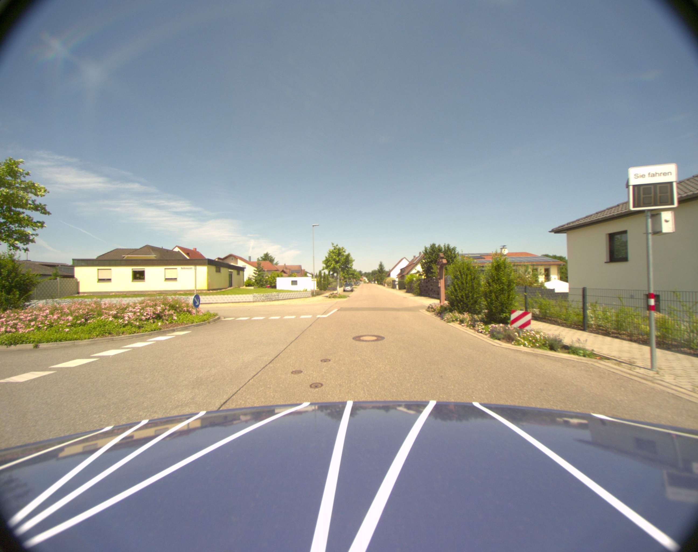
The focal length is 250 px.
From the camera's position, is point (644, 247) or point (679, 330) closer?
point (679, 330)

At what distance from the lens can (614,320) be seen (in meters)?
6.64

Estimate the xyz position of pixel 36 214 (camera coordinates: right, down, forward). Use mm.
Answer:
(-15581, -3183, 12161)

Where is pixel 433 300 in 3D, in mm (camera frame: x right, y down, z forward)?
(6853, 1839, 20273)

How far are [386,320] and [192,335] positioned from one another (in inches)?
285

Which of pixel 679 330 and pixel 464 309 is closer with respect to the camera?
pixel 679 330

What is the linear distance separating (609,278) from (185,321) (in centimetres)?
1895

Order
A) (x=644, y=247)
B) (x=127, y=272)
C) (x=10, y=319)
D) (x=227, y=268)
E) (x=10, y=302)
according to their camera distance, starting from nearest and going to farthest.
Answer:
(x=10, y=319) < (x=10, y=302) < (x=644, y=247) < (x=127, y=272) < (x=227, y=268)

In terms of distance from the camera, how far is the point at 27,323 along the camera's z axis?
7.55m

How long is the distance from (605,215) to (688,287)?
4848 mm

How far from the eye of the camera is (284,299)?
2275cm

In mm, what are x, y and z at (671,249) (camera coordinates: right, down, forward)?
(12081, -1096, 9217)

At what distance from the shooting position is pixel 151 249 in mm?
40103

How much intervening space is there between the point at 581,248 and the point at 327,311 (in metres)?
14.0

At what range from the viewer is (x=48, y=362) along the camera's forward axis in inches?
223

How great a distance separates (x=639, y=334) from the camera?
19.8 ft

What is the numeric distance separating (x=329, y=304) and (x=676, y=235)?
57.4 ft

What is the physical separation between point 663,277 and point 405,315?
9937mm

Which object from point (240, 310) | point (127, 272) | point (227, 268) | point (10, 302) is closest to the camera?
point (10, 302)

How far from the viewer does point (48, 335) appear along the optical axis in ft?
23.8

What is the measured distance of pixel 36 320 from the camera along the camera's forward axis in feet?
25.9

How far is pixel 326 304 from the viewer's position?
19.4 meters
